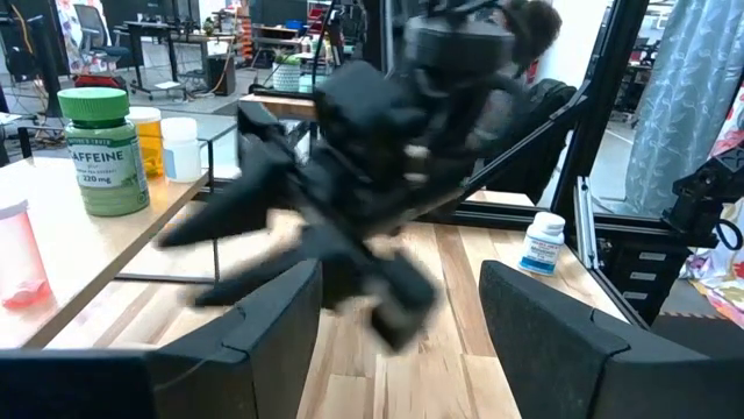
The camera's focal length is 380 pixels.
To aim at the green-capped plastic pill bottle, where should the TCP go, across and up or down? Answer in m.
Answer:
0.225 left and 0.014 up
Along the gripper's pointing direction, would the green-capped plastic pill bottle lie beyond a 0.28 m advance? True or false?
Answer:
false
